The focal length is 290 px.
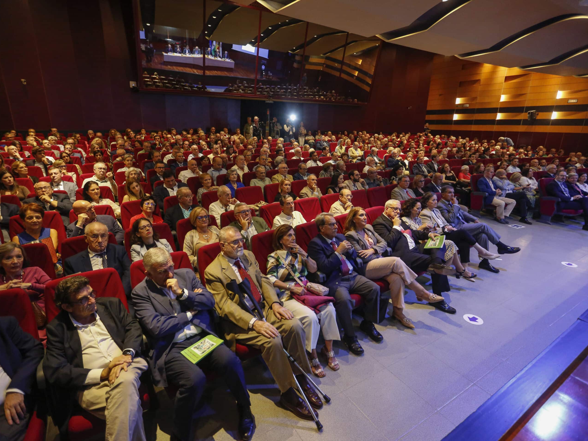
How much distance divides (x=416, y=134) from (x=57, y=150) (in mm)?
14511

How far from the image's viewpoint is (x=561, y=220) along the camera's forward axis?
558 centimetres

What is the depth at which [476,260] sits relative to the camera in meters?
3.88

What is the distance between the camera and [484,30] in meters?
7.26

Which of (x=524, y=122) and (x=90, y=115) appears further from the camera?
(x=524, y=122)

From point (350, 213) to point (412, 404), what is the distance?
158cm

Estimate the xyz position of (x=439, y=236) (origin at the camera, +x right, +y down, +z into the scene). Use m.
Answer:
(1.45, 0.16, 3.02)

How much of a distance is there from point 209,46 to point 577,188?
10.5 meters

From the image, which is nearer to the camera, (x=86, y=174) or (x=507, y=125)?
(x=86, y=174)

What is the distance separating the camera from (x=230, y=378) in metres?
1.60

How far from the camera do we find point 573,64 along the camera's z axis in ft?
30.1

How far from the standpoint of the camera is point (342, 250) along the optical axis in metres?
2.43

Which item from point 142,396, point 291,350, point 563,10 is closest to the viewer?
point 142,396

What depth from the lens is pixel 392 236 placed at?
297 centimetres

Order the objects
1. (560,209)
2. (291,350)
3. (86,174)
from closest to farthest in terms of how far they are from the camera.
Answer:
(291,350) < (86,174) < (560,209)

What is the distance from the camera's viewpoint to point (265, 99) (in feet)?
36.8

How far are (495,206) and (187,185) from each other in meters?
5.32

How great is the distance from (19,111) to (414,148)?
11734mm

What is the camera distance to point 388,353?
7.35 ft

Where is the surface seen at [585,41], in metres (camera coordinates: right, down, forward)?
(7.59, -4.67, 8.04)

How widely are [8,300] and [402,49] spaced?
54.7ft

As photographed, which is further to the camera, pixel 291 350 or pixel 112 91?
pixel 112 91

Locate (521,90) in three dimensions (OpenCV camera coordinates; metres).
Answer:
(9.81, -5.64, 13.18)
